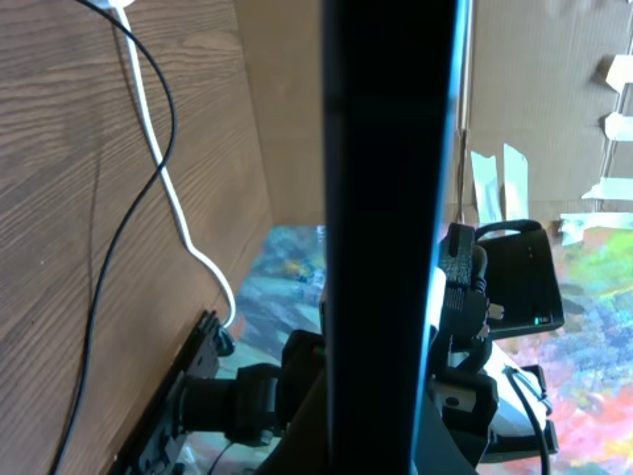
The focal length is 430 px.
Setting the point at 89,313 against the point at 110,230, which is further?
the point at 110,230

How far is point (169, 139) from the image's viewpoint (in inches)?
22.91

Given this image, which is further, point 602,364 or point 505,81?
point 602,364

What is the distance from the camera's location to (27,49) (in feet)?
1.22

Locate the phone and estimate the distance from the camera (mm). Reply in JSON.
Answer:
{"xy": [387, 198], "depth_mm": 44}

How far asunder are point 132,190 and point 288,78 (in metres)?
0.49

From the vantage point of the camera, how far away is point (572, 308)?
1054 millimetres

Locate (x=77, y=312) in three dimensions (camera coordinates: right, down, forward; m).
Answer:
(-0.222, 0.070, 0.419)

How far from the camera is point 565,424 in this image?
126.1 centimetres

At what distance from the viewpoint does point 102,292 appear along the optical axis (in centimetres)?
45.3

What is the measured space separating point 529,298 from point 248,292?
982mm

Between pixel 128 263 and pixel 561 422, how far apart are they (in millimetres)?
1350

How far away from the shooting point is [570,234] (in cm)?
95.4

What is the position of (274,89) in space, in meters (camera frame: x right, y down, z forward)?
(-0.084, -0.307, 0.898)

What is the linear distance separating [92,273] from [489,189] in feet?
2.59

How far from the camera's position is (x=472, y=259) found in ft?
0.56

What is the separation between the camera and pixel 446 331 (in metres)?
0.16

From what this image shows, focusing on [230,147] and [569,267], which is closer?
[230,147]
